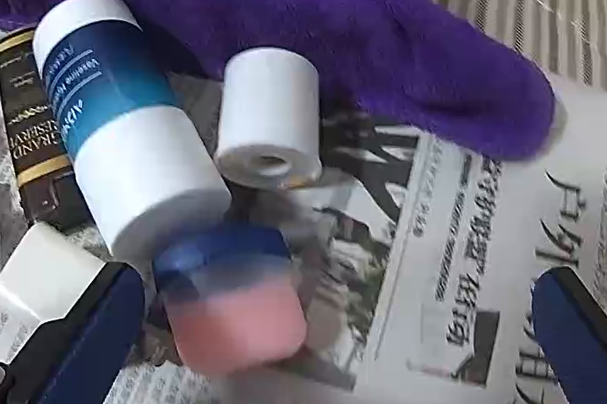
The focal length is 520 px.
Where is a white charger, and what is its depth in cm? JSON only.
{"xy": [46, 273], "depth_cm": 10.7}
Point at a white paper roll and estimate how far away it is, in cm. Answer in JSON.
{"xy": [267, 111], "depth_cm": 13.6}
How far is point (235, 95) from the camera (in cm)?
13.9
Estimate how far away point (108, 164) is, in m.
0.116
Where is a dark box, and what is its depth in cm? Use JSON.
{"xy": [32, 136], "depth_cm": 14.1}
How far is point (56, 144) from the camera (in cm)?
14.1
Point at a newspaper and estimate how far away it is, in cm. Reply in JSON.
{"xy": [497, 313], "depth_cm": 13.8}
